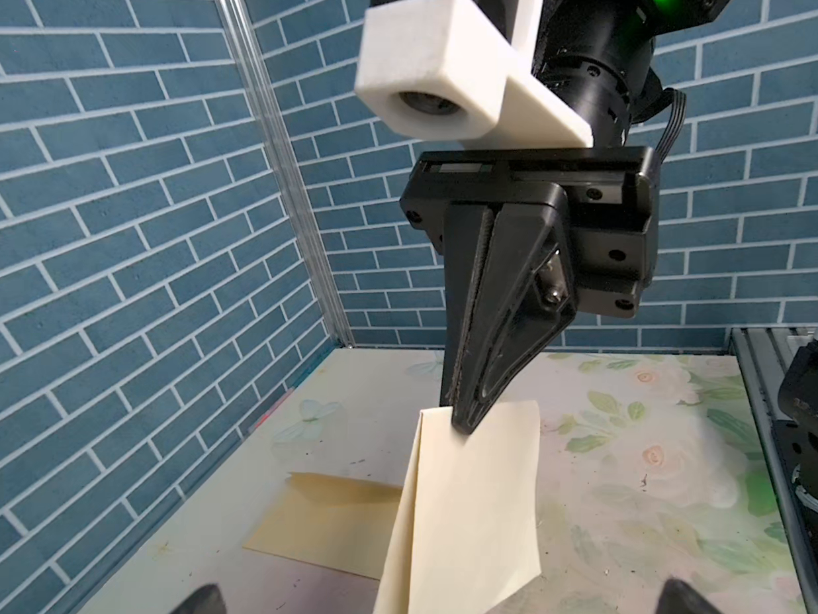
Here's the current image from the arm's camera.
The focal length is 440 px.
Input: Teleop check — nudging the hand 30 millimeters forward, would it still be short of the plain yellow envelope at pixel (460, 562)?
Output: yes
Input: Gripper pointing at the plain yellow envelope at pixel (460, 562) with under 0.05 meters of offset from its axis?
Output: no
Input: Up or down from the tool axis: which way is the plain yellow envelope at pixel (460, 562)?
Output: down
